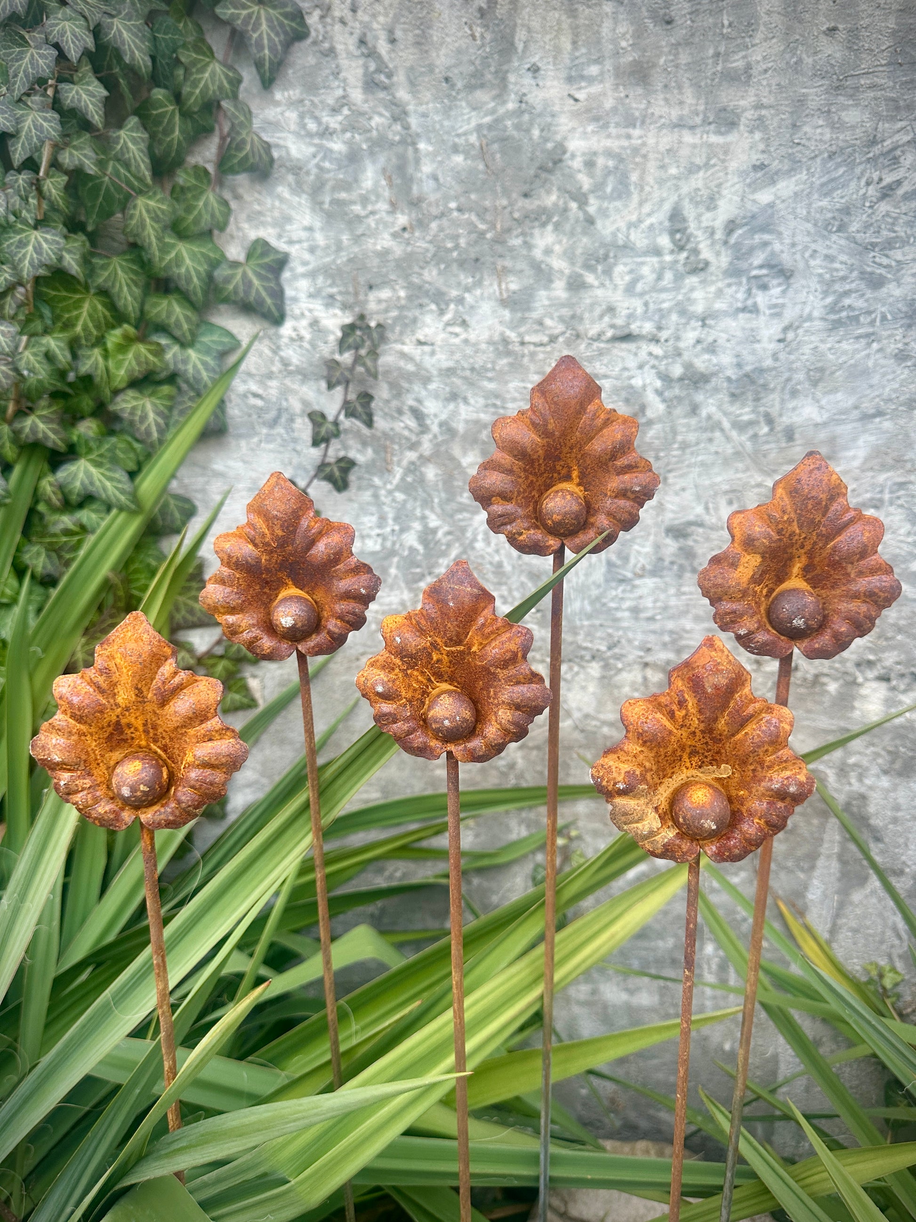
Prompt: Which is nearer in depth, the rusty metal stem at x=160, y=968 or the ivy leaf at x=254, y=280?
Response: the rusty metal stem

Prompt: Confirm or deny: the ivy leaf at x=254, y=280 is wider than 7.3 cm.
Response: no

Prompt: How far should the jaws open to grab the rusty metal stem at x=160, y=968? (Unit: cm)
Response: 0.6 cm

Prompt: Could you tell me whether the rusty metal flower at x=703, y=764 would fit into a gap 10 cm wide?
Response: yes

Prompt: So how far away from us is the rusty metal flower at x=703, y=764 in this picture? (Unit: cm)
Response: 44.4 cm

